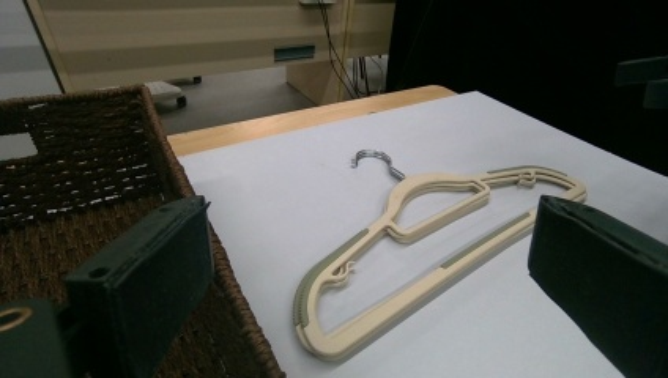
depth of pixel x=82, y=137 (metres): 0.303
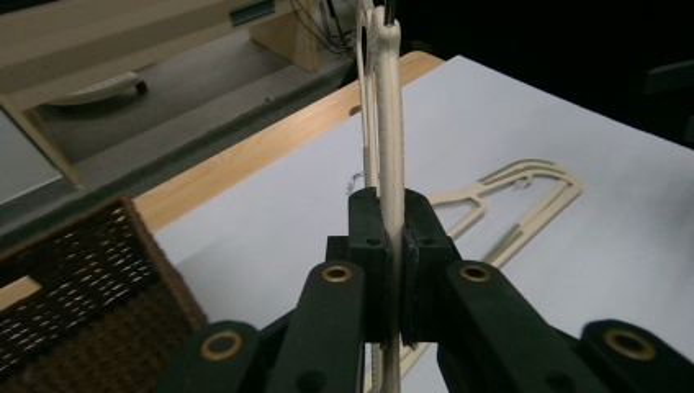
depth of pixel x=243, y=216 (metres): 0.443
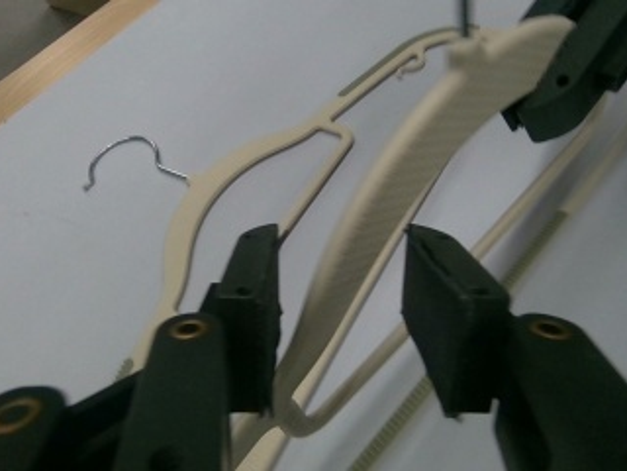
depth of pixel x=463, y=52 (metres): 0.097
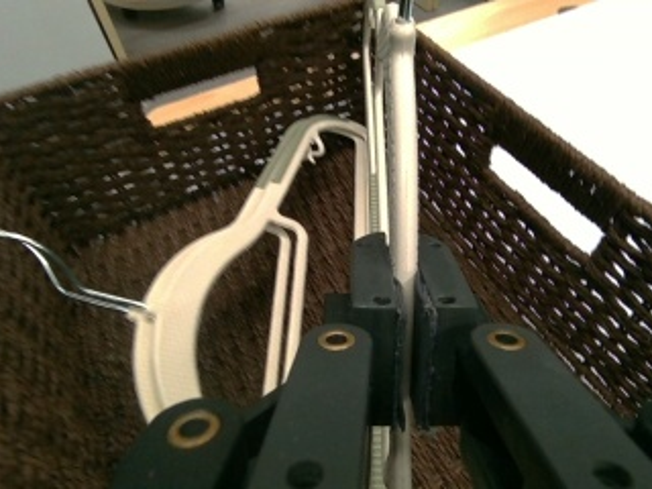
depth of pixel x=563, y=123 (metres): 0.399
